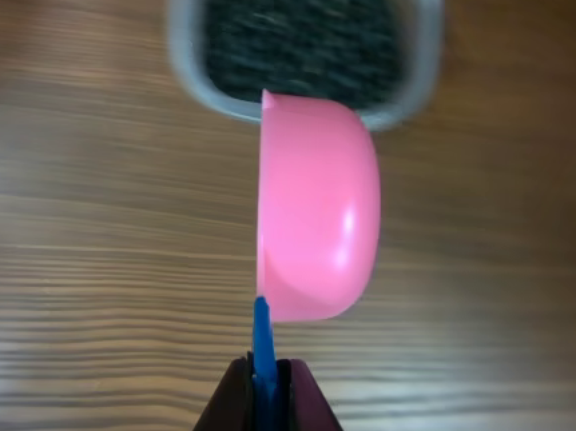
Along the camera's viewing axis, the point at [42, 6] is 30 cm out.
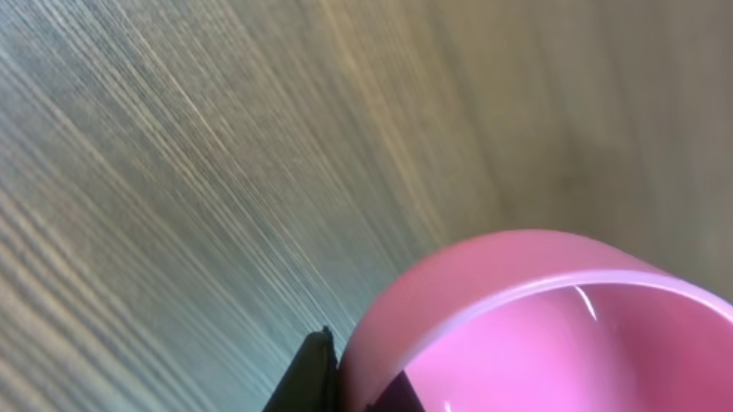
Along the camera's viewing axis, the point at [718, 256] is 39 cm out.
